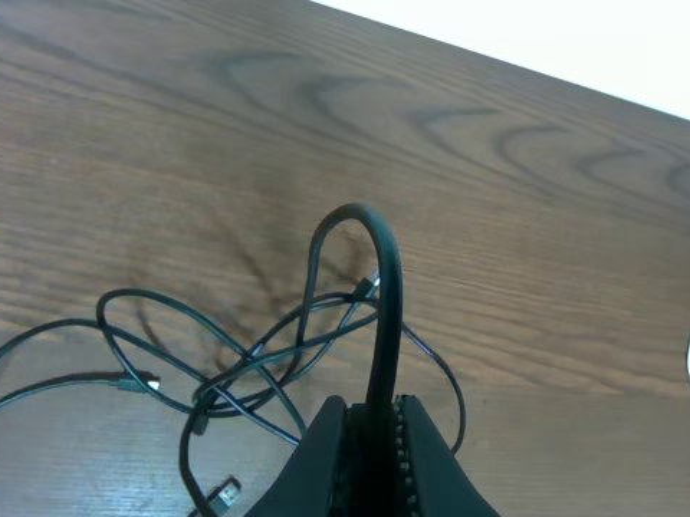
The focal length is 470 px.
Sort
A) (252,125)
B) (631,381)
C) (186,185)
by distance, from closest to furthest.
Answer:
(186,185) < (252,125) < (631,381)

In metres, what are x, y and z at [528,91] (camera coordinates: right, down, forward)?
(0.208, -0.190, 0.514)

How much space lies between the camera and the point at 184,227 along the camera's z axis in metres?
0.391

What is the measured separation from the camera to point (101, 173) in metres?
0.385

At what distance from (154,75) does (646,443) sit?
588 millimetres

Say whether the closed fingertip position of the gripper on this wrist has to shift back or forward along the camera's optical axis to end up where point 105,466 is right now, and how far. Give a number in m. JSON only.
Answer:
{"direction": "forward", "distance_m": 0.247}

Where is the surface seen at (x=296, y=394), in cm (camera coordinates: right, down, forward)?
(-3.9, 11.1, 38.4)

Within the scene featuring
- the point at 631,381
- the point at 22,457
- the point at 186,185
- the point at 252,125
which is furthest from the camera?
the point at 631,381

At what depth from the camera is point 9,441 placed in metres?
0.332

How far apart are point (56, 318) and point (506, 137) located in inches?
17.55

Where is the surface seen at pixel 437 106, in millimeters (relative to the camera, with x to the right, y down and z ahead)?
(97, -157, 479)

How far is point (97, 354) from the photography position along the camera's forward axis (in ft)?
1.168

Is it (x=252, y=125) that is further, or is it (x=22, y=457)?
(x=252, y=125)

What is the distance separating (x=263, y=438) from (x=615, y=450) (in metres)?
0.345

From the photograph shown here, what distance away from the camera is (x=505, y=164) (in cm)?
48.5

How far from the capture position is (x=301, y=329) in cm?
39.3

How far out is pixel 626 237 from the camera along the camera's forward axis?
1.656ft

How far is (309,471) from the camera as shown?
6.5 centimetres

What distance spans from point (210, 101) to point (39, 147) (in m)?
0.137

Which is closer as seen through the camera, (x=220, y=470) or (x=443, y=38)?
(x=220, y=470)

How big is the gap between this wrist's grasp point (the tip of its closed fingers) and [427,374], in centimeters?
33.4

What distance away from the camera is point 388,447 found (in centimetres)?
8.3

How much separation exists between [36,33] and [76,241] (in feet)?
0.590

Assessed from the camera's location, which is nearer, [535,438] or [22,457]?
[22,457]

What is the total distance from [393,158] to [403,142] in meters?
0.021

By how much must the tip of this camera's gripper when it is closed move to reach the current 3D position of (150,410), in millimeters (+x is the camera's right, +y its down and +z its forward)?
(-150, 79, 261)

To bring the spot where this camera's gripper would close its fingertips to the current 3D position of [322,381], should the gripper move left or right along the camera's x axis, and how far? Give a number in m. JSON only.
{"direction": "left", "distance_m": 0.023}
